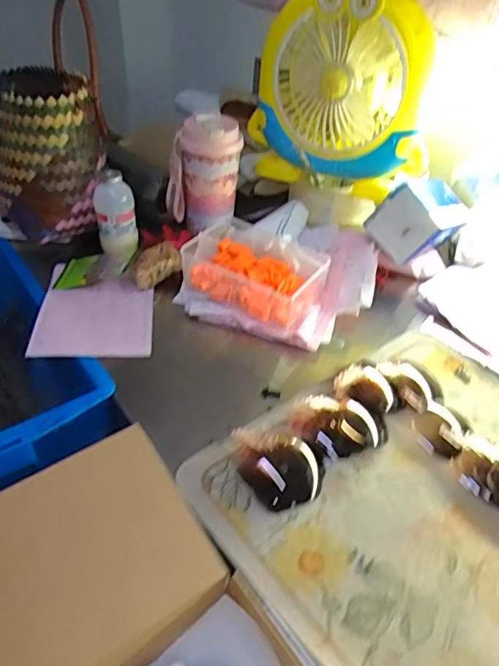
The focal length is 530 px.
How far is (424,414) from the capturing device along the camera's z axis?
0.561 m

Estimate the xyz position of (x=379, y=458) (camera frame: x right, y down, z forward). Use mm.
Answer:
(130, 126, 527)

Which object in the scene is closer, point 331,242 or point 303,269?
point 303,269

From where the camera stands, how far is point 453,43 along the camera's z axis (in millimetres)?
765

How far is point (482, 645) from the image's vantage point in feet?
1.307

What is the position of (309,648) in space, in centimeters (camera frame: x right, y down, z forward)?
(4.5, 23.7, 39.4)

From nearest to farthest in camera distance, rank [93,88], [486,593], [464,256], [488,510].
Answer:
[486,593]
[488,510]
[93,88]
[464,256]

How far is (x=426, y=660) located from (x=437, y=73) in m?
0.764

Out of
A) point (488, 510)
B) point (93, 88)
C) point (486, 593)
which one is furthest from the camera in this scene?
point (93, 88)

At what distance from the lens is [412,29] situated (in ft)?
2.241

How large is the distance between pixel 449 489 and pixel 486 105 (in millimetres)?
607

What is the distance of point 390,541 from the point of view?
1.509ft

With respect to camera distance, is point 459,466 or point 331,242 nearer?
point 459,466

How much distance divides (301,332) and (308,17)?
1.451 ft

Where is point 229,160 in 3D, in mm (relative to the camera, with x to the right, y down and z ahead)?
(-28, -239, 730)

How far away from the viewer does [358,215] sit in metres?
0.828

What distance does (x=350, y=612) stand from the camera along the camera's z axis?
1.363 ft

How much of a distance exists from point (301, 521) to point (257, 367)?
25.6cm

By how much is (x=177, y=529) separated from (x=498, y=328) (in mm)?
491

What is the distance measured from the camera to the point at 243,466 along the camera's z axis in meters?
0.515

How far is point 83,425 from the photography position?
1.843 feet

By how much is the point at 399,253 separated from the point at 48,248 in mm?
511

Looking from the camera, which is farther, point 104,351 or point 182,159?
point 182,159
